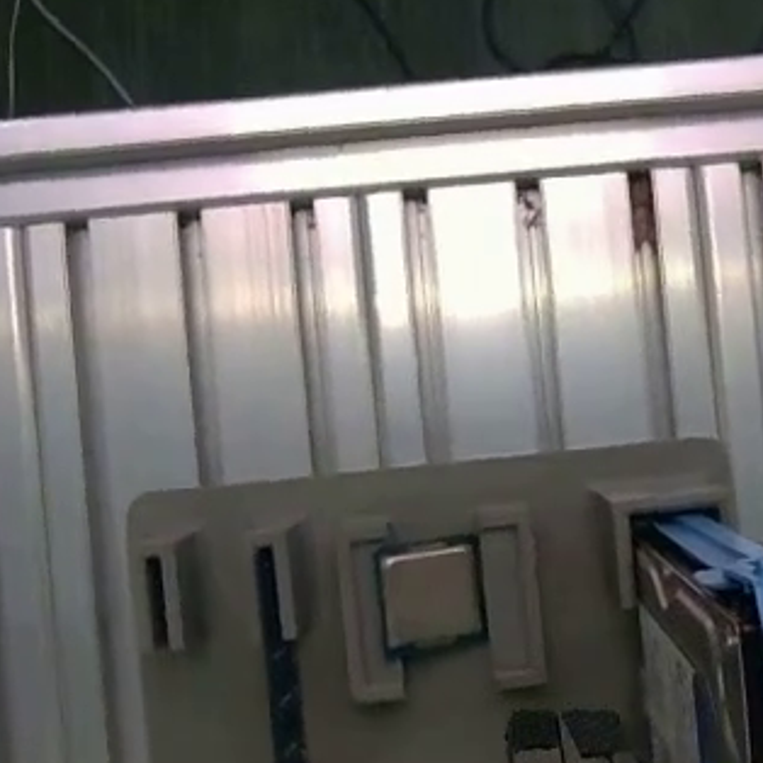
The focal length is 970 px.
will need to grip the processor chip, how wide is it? 32mm
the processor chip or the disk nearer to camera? It's the disk.
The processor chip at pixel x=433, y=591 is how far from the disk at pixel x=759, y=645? approx 156mm
